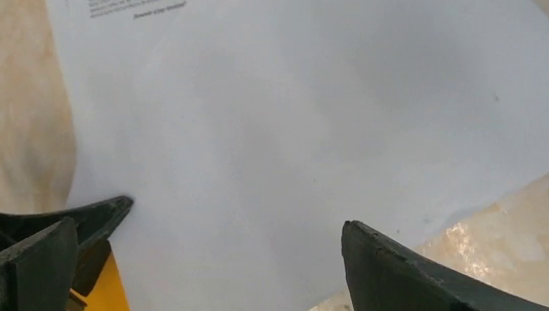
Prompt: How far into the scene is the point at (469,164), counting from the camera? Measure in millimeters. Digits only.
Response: 243

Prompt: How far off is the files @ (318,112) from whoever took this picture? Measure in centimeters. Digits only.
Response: 27.6

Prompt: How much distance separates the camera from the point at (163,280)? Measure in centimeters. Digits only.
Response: 35.6

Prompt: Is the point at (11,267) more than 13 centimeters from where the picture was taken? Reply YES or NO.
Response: NO

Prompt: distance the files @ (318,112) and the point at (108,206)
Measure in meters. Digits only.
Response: 0.180

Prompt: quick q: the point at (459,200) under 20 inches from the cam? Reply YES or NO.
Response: YES

